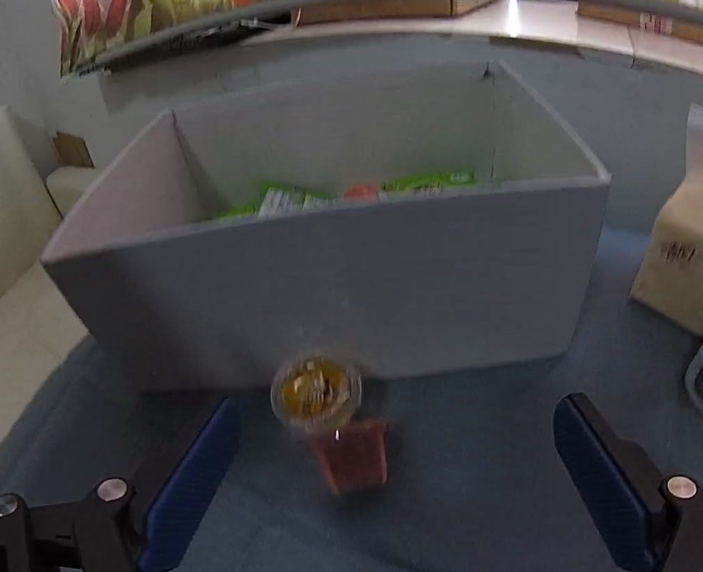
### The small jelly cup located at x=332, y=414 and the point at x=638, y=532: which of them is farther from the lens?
the small jelly cup located at x=332, y=414

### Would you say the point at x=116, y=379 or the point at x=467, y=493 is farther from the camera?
the point at x=116, y=379

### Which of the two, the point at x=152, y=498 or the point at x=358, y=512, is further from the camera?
the point at x=358, y=512

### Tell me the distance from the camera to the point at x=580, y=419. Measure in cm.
8.8 cm

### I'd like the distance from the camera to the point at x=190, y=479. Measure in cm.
8.1 cm

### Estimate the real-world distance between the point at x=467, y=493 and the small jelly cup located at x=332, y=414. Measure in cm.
7.7 cm

